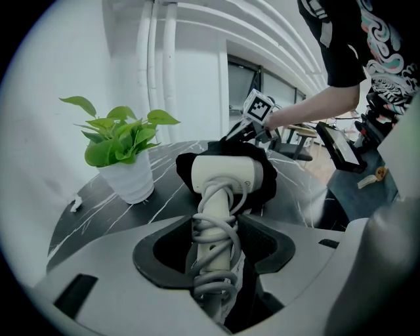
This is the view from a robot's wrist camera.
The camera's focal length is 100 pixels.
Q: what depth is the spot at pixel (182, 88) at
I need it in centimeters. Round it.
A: About 72 centimeters.
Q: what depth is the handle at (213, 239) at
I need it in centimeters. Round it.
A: About 7 centimeters.
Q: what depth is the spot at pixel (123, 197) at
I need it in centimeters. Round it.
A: About 15 centimeters.
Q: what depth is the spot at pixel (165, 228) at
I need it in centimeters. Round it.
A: About 6 centimeters.
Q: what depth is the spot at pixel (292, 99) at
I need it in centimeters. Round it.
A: About 185 centimeters.
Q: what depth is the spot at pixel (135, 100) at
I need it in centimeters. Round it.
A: About 50 centimeters.
